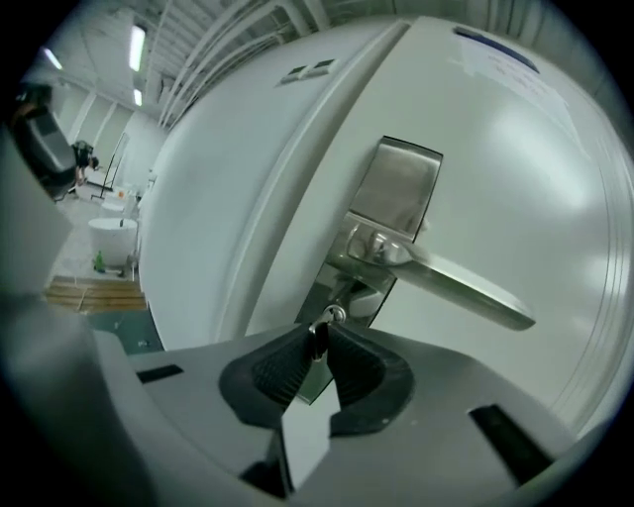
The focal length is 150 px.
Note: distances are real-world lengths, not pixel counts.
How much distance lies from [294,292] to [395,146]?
0.627 ft

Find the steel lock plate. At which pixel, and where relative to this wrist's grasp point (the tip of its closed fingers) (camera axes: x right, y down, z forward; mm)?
(396, 188), offset (82, -112, 19)

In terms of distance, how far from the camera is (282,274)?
164 millimetres

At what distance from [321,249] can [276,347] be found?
0.327ft

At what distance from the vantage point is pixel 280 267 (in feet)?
0.544

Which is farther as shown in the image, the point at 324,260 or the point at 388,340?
the point at 324,260

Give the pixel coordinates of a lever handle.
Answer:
(466, 287)

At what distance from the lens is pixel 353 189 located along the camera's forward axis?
0.474 ft

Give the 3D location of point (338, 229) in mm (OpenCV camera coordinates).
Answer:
(21, -21, 144)

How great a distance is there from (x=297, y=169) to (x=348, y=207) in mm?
126

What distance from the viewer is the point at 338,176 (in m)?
0.153

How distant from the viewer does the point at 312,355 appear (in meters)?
0.098

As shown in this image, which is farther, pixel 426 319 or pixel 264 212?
pixel 264 212

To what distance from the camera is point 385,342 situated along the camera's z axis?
0.068m

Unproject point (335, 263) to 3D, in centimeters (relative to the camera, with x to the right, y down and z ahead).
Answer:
(1.8, 1.3, 14.3)

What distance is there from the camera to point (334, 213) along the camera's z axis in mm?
149

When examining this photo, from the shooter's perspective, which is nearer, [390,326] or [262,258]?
[390,326]

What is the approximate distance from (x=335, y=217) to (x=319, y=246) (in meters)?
0.033

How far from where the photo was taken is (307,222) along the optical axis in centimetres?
15.9

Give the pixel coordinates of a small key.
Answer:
(335, 315)
